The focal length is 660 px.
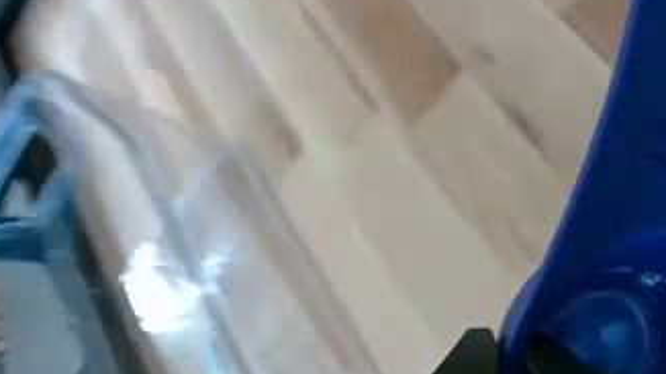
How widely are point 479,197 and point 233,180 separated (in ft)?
0.555

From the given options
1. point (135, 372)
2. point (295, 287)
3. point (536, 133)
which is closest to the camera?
point (536, 133)

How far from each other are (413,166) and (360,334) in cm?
8.5

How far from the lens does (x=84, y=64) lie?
21.65 inches

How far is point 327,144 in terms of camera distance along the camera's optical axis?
0.356 metres

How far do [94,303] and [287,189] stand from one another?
0.178 meters

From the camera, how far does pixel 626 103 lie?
0.098 metres

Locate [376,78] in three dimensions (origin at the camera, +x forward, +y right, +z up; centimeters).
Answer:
(33.9, 2.3, 5.4)

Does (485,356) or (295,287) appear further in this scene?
(295,287)

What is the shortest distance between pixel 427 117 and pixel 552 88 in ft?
0.210

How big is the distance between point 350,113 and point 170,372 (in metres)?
0.199

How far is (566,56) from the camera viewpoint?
268 mm

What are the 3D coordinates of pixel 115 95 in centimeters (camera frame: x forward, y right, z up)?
(51.1, -15.1, 6.4)

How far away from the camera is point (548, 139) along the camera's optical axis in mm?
267

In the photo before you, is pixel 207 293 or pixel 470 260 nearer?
pixel 470 260

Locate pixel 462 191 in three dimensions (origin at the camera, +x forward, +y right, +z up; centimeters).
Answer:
(29.3, 5.8, -0.2)

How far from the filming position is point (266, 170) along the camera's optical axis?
38.7 cm

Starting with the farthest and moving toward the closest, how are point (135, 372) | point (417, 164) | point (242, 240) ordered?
point (135, 372) > point (242, 240) > point (417, 164)

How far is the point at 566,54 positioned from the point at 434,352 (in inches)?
5.56

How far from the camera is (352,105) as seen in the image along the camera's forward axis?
349 millimetres

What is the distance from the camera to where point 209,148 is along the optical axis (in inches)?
16.76

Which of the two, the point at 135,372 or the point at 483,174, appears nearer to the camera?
the point at 483,174

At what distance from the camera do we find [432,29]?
0.320m
